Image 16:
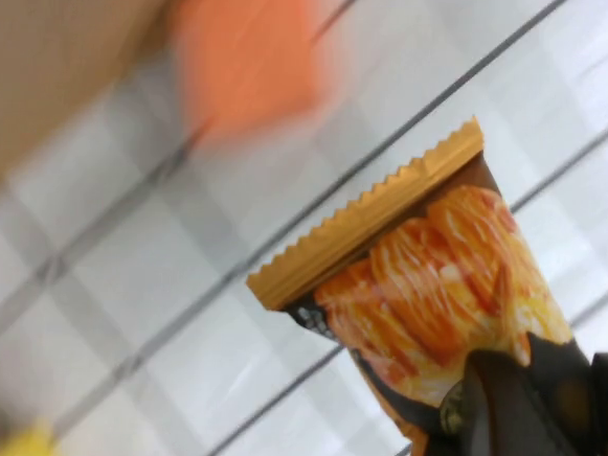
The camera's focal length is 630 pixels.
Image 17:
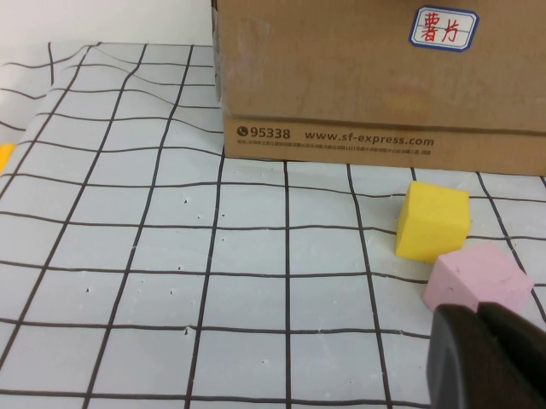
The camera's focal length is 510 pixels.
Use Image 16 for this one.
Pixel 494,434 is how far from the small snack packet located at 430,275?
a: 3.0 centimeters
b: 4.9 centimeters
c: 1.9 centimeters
a
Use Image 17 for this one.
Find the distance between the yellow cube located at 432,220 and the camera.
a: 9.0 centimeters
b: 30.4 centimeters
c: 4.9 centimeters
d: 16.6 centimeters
b
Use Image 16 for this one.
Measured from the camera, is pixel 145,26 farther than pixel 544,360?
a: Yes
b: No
a
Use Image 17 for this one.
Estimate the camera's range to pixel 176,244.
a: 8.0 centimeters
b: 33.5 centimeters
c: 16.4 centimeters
b
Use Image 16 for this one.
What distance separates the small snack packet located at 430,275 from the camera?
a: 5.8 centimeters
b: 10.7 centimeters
b
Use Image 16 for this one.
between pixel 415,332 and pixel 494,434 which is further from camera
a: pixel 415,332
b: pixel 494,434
a
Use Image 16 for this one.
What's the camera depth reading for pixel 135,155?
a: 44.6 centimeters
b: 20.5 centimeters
b
